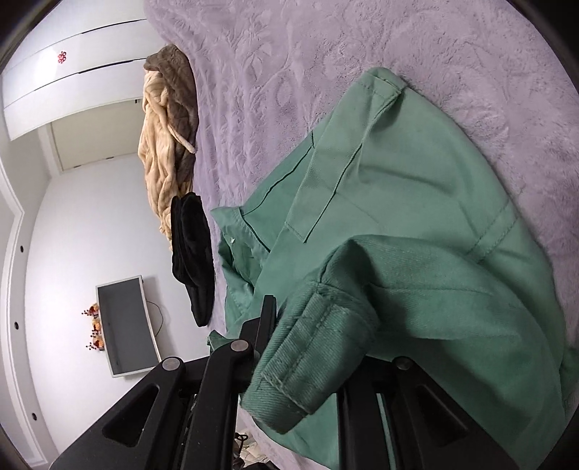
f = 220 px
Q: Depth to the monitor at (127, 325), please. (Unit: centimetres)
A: Approx. 120.6 cm.
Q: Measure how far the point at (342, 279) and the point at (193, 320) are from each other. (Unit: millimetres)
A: Approx. 1655 mm.
